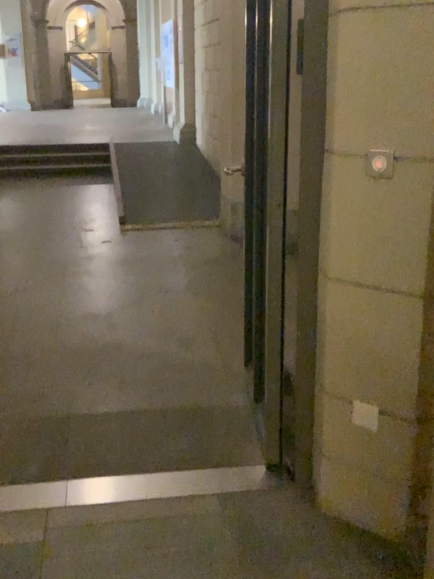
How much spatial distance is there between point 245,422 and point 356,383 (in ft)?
2.95

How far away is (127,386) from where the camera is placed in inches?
134

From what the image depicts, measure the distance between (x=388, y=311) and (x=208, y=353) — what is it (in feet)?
5.86

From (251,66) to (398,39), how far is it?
109 cm

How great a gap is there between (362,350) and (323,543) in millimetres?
639

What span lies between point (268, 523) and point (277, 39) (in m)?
1.60

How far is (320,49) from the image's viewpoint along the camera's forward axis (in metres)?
2.07

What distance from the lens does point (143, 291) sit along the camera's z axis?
4.77m

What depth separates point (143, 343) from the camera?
393cm

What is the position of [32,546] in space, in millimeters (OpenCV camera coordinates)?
(-594, 826, 2272)

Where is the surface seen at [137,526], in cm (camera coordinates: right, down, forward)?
(-27, 79, 237)

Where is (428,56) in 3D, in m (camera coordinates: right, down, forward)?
(0.57, -0.63, 1.87)

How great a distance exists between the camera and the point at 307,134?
7.17 feet

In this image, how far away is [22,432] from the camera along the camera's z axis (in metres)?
2.95

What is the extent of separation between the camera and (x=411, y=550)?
223 centimetres

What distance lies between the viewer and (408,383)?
2.14 m

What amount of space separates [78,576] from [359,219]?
1.37m

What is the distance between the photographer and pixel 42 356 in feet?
12.2
